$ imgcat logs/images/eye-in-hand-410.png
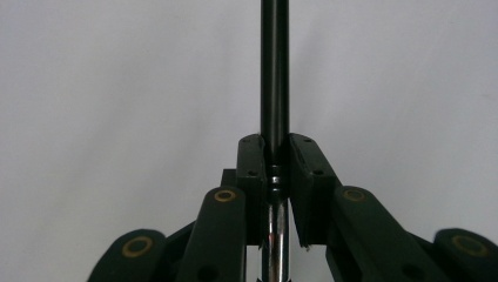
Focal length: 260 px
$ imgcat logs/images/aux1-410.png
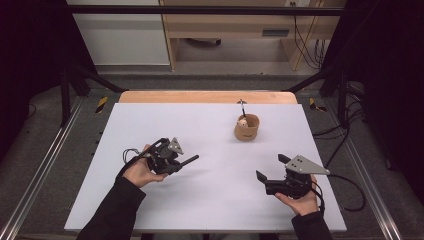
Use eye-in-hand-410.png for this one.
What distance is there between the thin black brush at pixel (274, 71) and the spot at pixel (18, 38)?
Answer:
Somewhere around 22.0 cm.
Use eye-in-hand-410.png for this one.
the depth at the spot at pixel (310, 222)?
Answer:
The depth is 7.5 cm.
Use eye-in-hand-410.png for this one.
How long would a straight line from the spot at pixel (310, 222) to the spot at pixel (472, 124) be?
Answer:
The distance is about 14.9 cm.
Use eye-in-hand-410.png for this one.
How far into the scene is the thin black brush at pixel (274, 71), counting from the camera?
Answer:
Around 8.7 cm.
